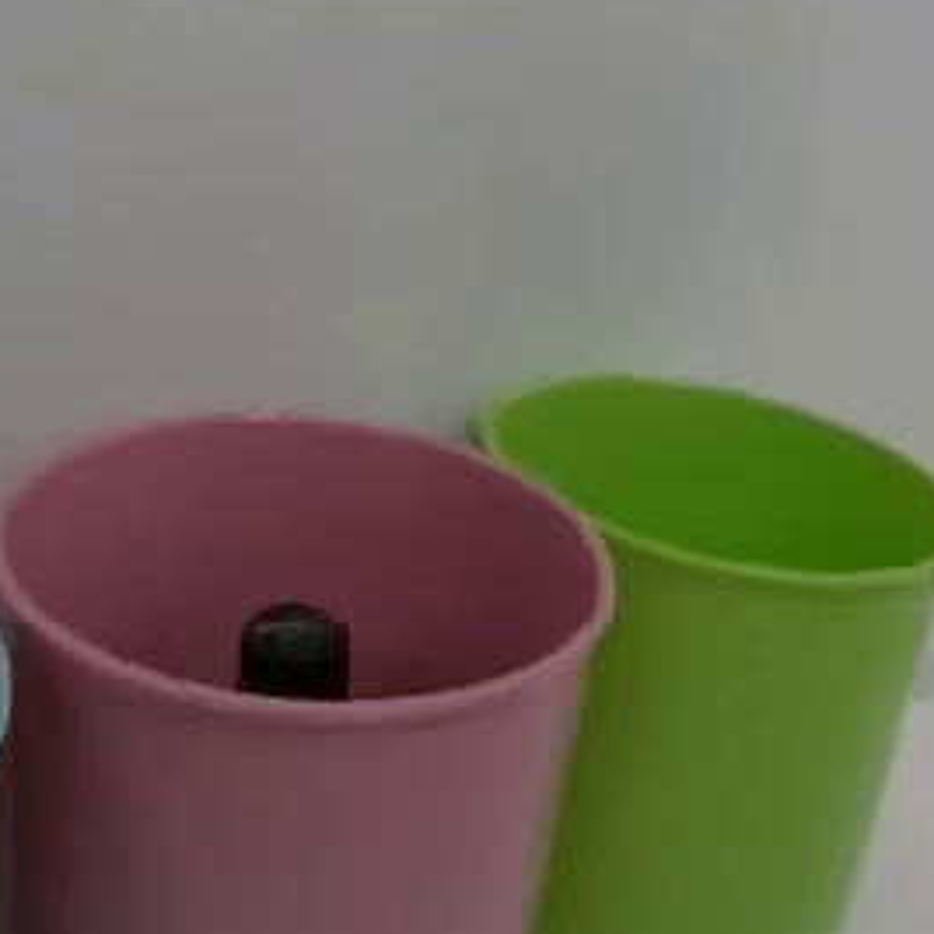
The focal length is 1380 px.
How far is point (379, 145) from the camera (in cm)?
44.1
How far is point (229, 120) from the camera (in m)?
0.408
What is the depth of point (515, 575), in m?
0.411
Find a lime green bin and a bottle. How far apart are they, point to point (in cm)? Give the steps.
Lime green bin: pixel (753, 680), depth ≈ 39.9 cm
Bottle: pixel (292, 648), depth ≈ 37.2 cm
Offset in the image plane ≈ 13.2 cm
Depth offset = 39.9 - 37.2 = 2.7 cm
Distance = √(offset in the image plane² + depth offset²) = √(13.2² + 2.7²) = 13.5 cm
